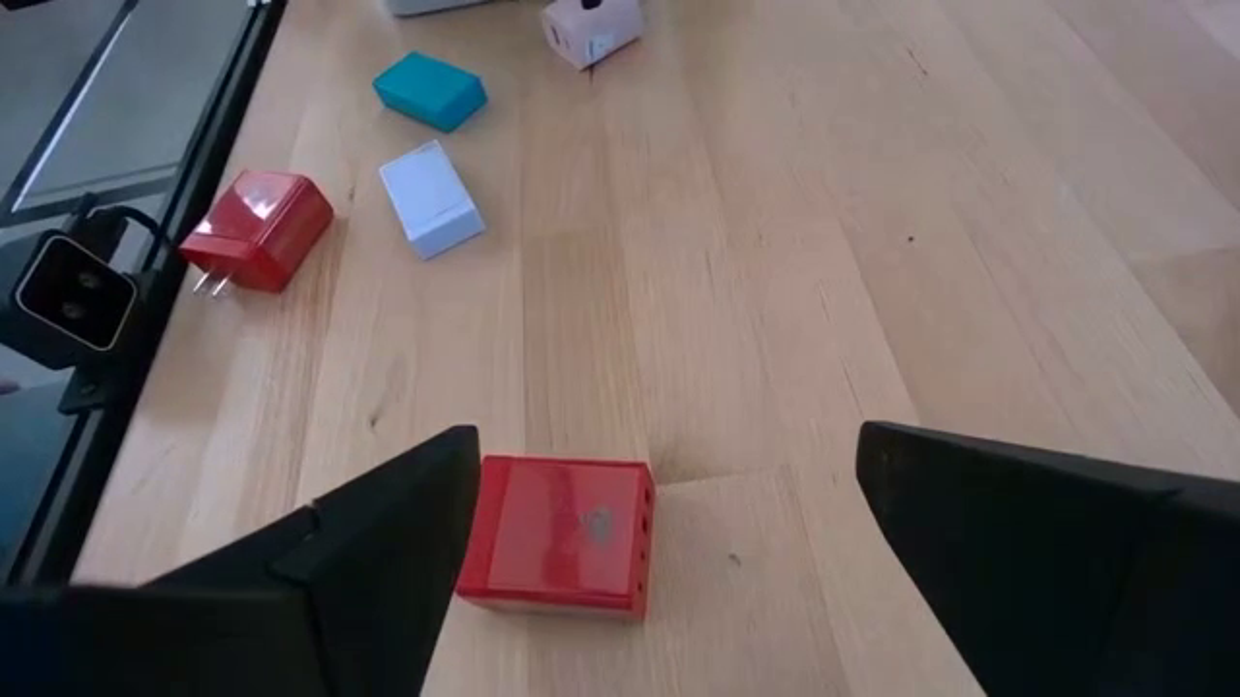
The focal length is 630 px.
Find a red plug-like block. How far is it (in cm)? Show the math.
Pixel: (557, 558)
Edge pixels: (550, 610), (561, 460)
Size in pixels = sqrt((561 - 550)^2 + (610 - 460)^2) = 150 px
Actual size: about 4.5 cm
Depth = focal length * actual size / size in pixels = 630 * 4.5 / 150 = 18.9 cm
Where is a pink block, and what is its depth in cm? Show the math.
Pixel: (584, 47)
Edge pixels: (547, 34), (638, 34)
Size in pixels = 638 - 547 = 91 px
Actual size: about 5.3 cm
Depth = focal length * actual size / size in pixels = 630 * 5.3 / 91 = 36.7 cm
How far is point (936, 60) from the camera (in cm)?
31.4
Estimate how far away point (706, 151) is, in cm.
30.9
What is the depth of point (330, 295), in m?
0.30
